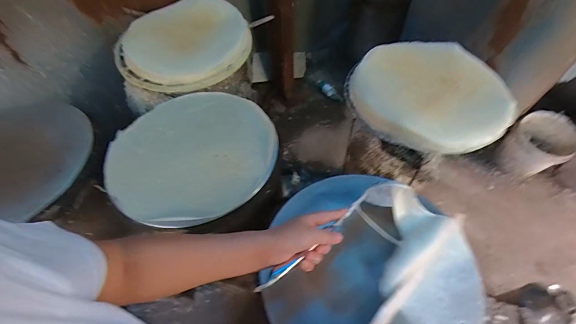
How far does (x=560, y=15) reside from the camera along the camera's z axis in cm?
107.2

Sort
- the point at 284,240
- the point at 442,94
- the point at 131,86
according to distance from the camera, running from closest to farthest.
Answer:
the point at 284,240 < the point at 442,94 < the point at 131,86

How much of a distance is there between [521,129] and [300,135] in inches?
46.76

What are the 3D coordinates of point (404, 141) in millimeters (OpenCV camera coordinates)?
(270, -48, 678)

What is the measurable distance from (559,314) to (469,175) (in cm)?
81.4

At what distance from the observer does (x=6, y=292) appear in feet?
0.626

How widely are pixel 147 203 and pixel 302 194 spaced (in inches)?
12.65

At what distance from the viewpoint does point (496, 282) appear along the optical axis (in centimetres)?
128.8

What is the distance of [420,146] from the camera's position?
2.180ft

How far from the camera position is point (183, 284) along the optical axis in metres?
0.381

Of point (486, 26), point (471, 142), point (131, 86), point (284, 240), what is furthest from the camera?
point (486, 26)

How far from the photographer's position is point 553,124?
141.1 cm

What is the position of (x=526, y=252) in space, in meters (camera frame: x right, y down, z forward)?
(1.111, 0.420, 1.355)

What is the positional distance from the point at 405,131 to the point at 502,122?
214 millimetres

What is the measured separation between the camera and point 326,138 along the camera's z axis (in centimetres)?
171.0

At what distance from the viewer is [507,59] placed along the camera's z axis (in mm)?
1217

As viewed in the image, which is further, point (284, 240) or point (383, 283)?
point (383, 283)

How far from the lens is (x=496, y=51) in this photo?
1.224 metres

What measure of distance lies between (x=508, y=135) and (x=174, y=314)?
1.867 m

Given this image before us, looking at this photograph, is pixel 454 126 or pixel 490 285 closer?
pixel 454 126

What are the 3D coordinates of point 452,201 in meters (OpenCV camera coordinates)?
(0.834, 0.197, 1.475)

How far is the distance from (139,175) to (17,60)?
3.097 ft

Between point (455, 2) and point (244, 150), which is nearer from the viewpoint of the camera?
point (244, 150)
